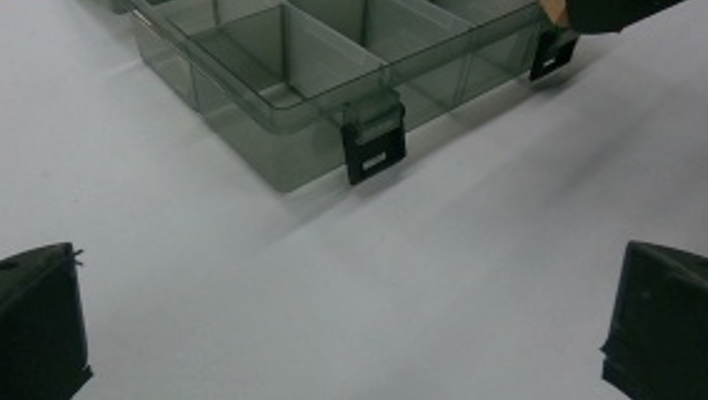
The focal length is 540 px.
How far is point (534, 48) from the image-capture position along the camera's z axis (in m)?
0.27

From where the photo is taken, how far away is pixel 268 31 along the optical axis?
0.24 m

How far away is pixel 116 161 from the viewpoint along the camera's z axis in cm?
22.1

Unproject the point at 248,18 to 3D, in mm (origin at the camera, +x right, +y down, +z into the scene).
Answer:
(-44, -75, 225)

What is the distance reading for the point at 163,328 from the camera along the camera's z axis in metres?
0.17

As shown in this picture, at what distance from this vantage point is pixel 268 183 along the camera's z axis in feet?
0.72

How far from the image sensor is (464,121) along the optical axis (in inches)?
10.16

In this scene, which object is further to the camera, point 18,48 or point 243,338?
point 18,48

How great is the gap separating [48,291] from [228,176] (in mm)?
154

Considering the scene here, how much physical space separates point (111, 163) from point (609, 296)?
0.647ft

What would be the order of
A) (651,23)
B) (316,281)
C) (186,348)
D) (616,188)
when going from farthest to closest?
1. (651,23)
2. (616,188)
3. (316,281)
4. (186,348)

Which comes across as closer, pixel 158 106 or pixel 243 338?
pixel 243 338

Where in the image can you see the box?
[323,36]

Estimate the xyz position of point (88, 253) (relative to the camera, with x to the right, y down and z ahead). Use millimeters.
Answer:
(-95, 19, 186)

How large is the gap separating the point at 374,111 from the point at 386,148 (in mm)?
18

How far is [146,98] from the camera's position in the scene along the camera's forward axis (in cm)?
25.2

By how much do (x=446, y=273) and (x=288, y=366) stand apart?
0.07 meters

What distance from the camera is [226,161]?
0.23 metres
